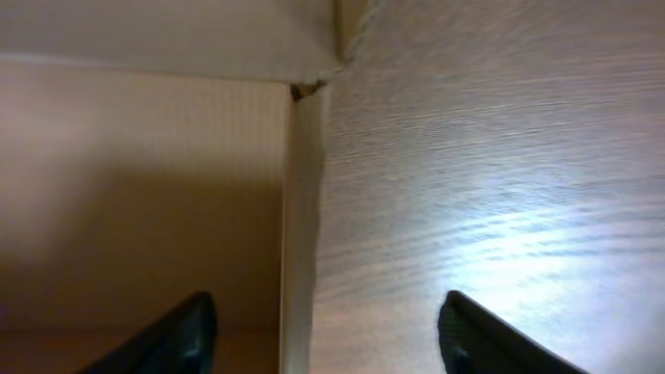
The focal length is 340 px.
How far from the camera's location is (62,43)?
0.124 m

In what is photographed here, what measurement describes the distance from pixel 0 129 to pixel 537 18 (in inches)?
8.74

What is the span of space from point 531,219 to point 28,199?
23.7 cm

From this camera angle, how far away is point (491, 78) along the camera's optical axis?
0.147 m

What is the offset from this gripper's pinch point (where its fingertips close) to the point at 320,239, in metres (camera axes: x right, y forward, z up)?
(-0.006, 0.071, 0.009)

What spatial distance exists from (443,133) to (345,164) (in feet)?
0.153

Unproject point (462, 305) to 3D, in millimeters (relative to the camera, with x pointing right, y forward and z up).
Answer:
(31, 81, -28)

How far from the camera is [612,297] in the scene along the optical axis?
0.204 meters

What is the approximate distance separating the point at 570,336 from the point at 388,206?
0.159 metres

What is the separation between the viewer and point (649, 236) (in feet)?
0.623

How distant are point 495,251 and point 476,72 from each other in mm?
95

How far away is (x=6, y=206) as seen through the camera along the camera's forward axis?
0.143 meters

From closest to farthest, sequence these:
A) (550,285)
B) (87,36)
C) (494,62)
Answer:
(87,36)
(494,62)
(550,285)

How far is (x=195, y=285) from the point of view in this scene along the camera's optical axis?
0.547 feet

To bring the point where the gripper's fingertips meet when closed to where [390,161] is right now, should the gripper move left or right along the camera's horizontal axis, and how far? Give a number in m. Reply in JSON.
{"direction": "right", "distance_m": 0.027}

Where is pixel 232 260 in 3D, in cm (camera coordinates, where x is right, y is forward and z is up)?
(-5.0, 16.5, -3.5)

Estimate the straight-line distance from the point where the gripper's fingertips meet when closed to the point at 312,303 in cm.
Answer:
8.9

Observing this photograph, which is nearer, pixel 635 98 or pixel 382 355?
pixel 635 98

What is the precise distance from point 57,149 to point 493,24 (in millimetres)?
186

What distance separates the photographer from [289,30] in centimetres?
13.1

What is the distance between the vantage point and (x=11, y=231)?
0.147m

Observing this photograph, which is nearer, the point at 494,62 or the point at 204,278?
the point at 494,62

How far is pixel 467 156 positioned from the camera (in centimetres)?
15.8

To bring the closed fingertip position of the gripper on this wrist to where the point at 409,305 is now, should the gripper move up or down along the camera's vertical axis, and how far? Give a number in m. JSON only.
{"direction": "down", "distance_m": 0.032}

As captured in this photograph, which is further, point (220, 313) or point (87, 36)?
point (220, 313)

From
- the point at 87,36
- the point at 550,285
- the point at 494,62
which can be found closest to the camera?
the point at 87,36

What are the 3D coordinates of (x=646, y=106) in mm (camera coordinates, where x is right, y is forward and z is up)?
(150, 160, 39)
